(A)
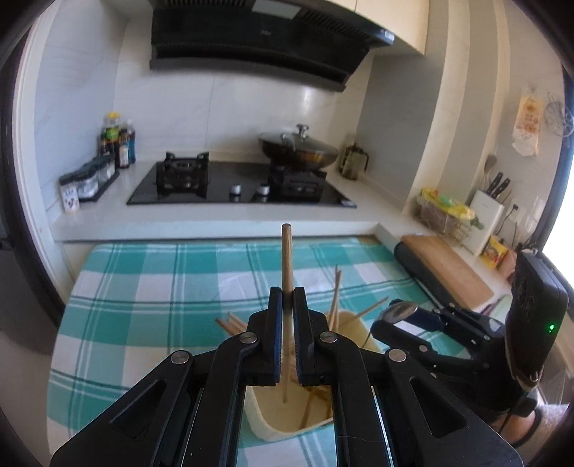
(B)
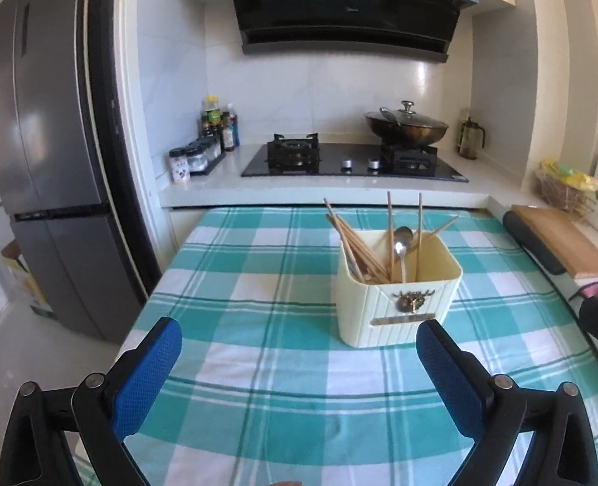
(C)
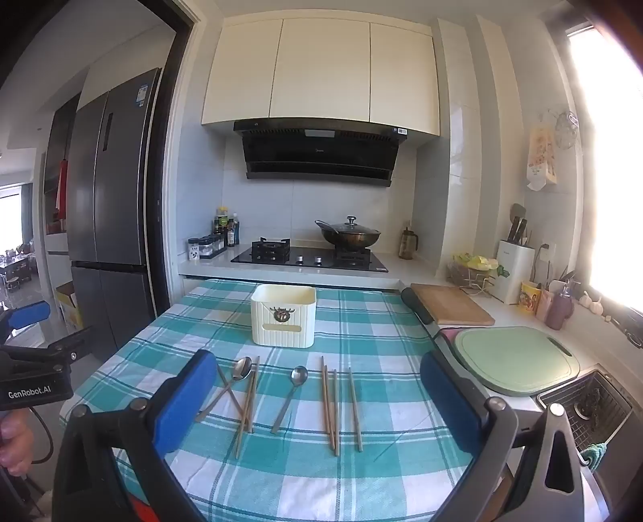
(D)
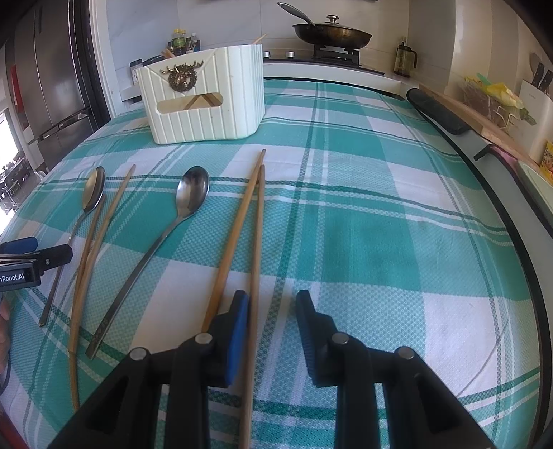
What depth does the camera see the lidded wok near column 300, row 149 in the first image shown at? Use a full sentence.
The distance from the camera to the lidded wok near column 300, row 149 in the first image shown is 26.1 inches.
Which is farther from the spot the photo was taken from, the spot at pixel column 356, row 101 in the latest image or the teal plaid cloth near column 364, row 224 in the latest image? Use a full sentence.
Depth comparison of the spot at pixel column 356, row 101 in the latest image and the teal plaid cloth near column 364, row 224 in the latest image: the farther is the spot at pixel column 356, row 101 in the latest image.
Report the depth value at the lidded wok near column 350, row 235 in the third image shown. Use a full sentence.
In camera coordinates, the lidded wok near column 350, row 235 in the third image shown has a depth of 45.8 inches.
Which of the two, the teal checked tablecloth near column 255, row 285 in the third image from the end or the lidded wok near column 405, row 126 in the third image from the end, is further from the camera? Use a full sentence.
Checking the teal checked tablecloth near column 255, row 285 in the third image from the end against the lidded wok near column 405, row 126 in the third image from the end, the farther from the camera turns out to be the lidded wok.
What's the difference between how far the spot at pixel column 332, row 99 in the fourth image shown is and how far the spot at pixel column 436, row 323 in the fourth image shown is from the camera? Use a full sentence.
Subtracting the depth of the spot at pixel column 436, row 323 in the fourth image shown from that of the spot at pixel column 332, row 99 in the fourth image shown gives 12.3 inches.
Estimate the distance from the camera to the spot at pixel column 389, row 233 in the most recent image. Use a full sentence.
The distance from the camera to the spot at pixel column 389, row 233 in the most recent image is 6.1 inches.
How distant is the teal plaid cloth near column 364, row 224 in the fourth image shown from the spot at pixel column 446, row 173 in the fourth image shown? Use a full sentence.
The Euclidean distance from the spot at pixel column 446, row 173 in the fourth image shown to the teal plaid cloth near column 364, row 224 in the fourth image shown measures 7.3 inches.
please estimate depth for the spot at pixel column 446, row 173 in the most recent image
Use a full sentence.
From where the picture was taken, the spot at pixel column 446, row 173 in the most recent image is about 8.9 inches away.
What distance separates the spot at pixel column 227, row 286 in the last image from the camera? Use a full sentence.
The scene depth at the spot at pixel column 227, row 286 in the last image is 5.1 inches.
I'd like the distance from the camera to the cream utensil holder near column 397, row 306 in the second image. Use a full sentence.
The camera sees the cream utensil holder near column 397, row 306 in the second image at a depth of 13.1 inches.
